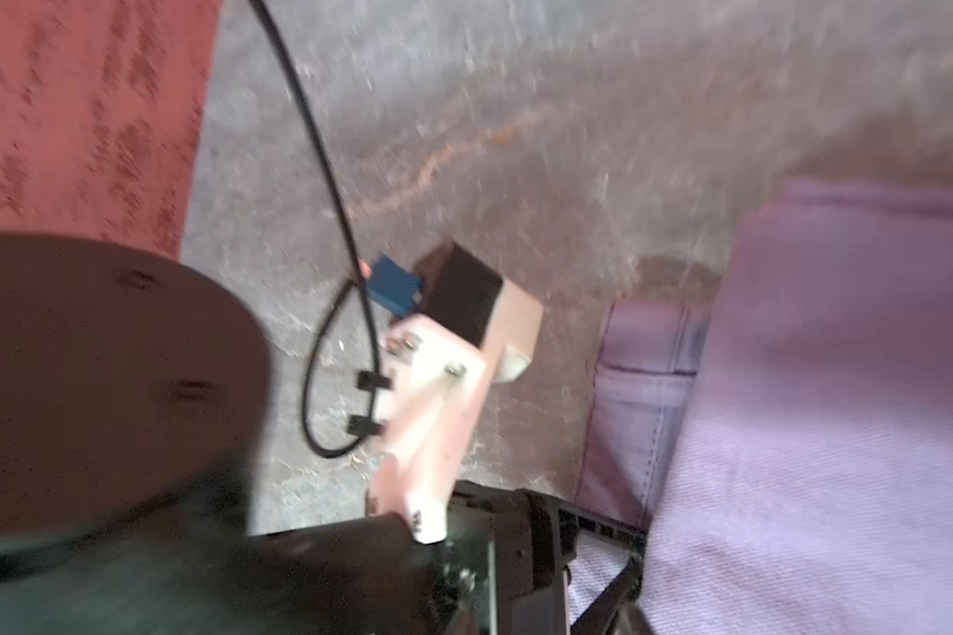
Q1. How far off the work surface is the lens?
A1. 227mm

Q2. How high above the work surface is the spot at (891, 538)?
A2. 50mm

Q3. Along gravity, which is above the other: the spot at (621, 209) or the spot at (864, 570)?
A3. the spot at (864, 570)

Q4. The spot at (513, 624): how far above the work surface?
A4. 108mm

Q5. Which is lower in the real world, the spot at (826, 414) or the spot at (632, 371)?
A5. the spot at (632, 371)

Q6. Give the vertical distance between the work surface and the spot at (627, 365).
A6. 16mm

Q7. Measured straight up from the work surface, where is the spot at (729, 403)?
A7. 43mm

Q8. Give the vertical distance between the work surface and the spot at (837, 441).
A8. 48mm

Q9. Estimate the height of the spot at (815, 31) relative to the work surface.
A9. 0mm

